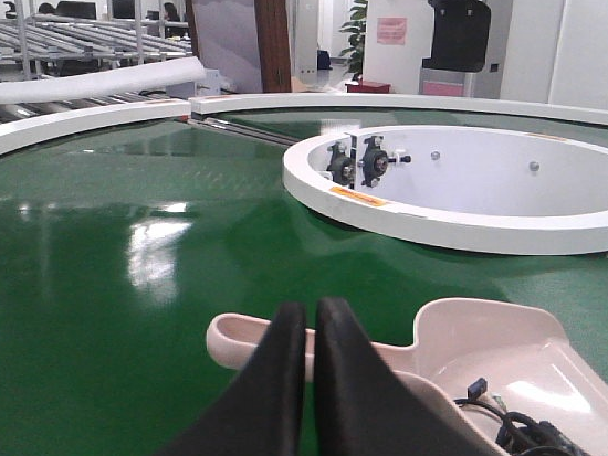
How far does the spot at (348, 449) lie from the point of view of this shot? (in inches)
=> I'd estimate 2.8 inches.
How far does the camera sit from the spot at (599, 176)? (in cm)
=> About 96.1 centimeters from the camera.
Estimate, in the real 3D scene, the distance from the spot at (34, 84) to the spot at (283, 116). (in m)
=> They're about 0.785 meters apart.
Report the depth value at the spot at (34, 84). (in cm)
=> 164.3 centimeters.
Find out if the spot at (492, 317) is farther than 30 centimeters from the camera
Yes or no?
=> Yes
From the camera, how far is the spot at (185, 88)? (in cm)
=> About 183.9 centimeters from the camera.
